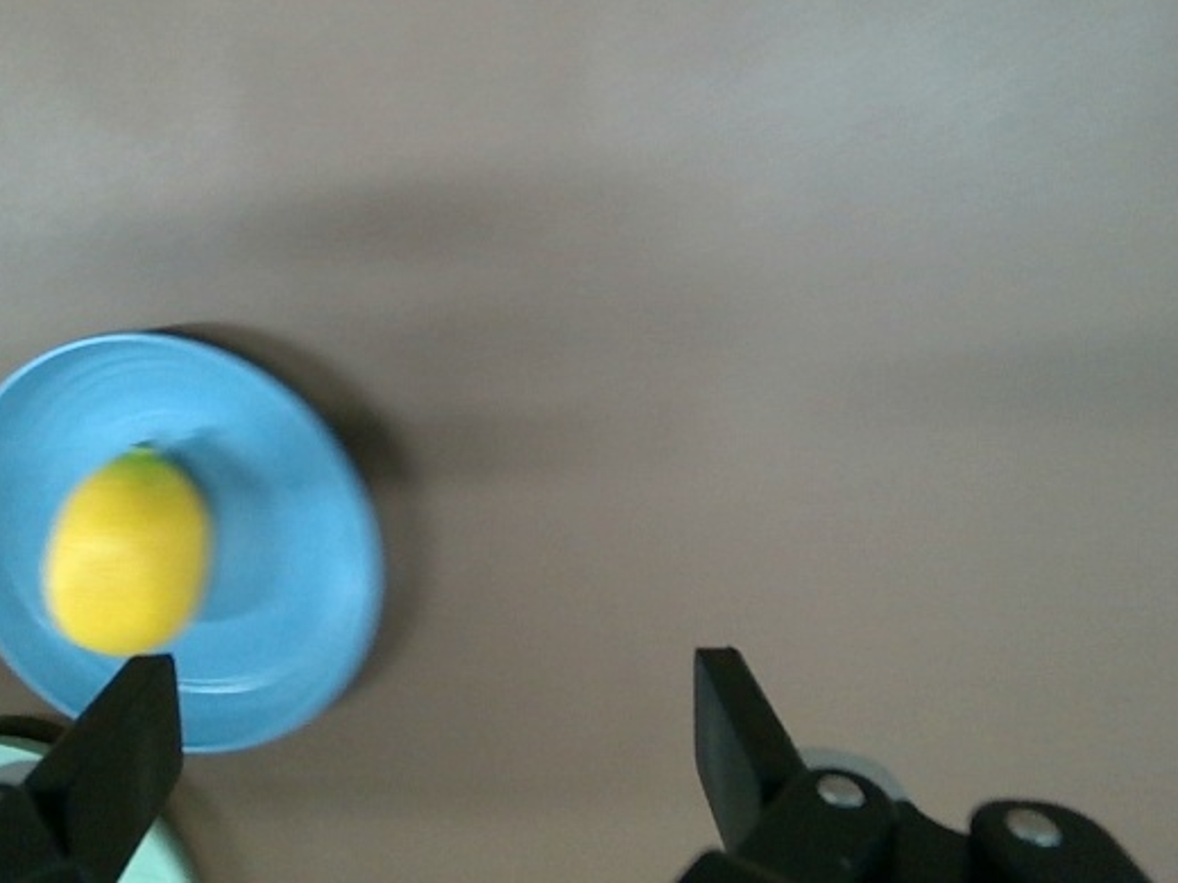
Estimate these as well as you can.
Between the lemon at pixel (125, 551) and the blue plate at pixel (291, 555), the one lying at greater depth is the blue plate.
